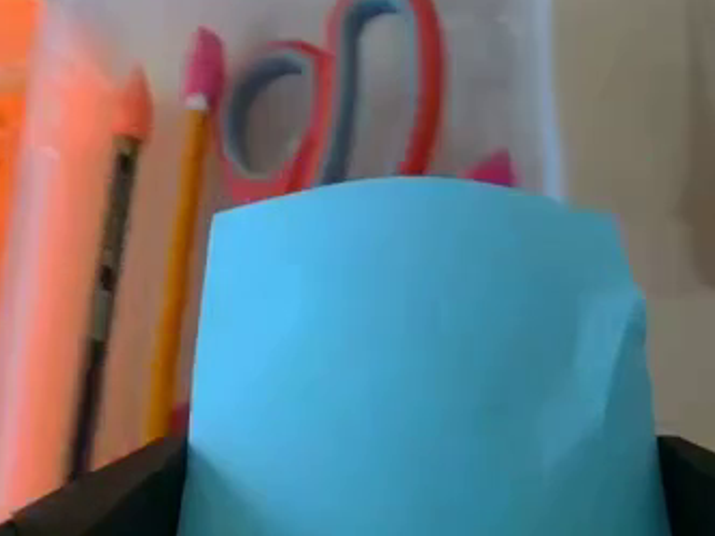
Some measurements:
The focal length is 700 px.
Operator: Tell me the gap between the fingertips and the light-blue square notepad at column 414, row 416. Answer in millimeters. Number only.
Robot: 26
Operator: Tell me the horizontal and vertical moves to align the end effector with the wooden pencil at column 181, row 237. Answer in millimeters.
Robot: left: 65, up: 18
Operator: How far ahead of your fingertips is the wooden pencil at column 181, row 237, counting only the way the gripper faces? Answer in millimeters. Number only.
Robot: 97
